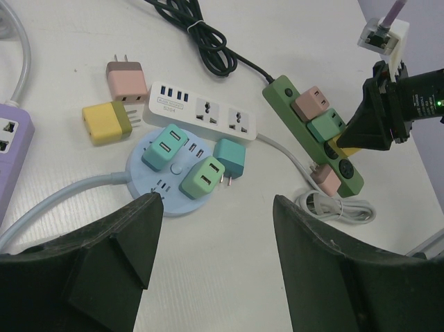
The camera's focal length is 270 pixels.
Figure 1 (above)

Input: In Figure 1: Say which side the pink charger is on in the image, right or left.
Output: left
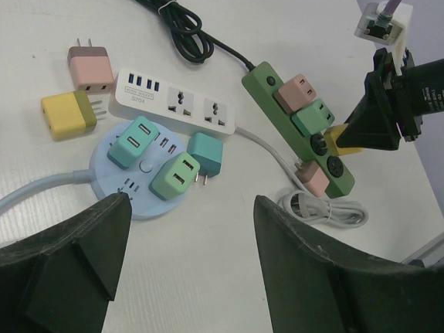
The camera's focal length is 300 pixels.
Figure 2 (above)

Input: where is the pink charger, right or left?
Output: left
